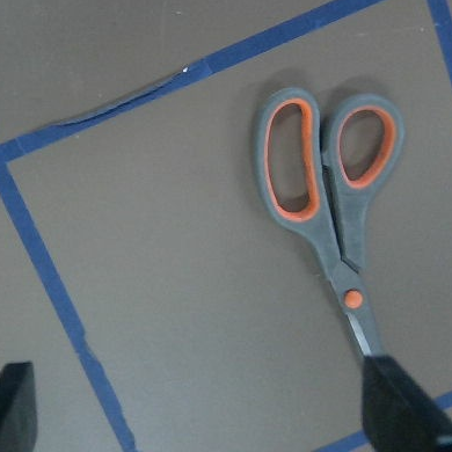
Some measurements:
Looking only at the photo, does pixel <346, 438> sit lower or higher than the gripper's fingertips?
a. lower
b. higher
a
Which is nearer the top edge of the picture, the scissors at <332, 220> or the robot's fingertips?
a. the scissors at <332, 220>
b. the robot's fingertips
a
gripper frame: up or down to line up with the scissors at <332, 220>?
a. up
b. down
a
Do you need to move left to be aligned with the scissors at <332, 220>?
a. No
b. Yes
a
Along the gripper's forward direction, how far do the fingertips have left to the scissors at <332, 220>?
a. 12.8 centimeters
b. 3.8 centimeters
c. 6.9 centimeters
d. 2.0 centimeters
a
